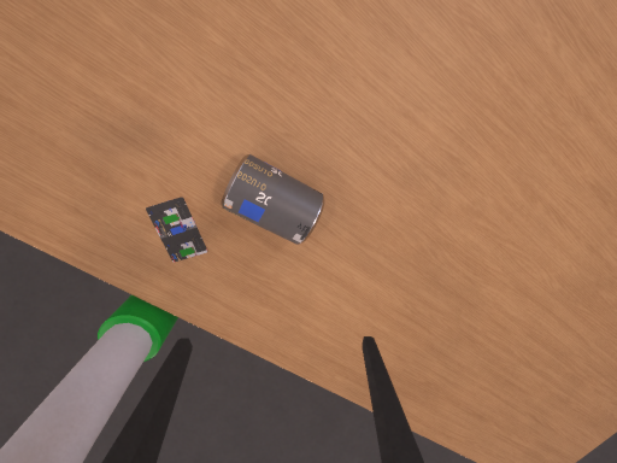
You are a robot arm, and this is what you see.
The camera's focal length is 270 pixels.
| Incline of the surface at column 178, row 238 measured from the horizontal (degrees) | 0 deg |
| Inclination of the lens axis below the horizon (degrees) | 71 deg |
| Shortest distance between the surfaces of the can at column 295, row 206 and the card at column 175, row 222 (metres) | 0.063 m |
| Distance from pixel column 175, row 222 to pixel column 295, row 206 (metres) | 0.183 m |
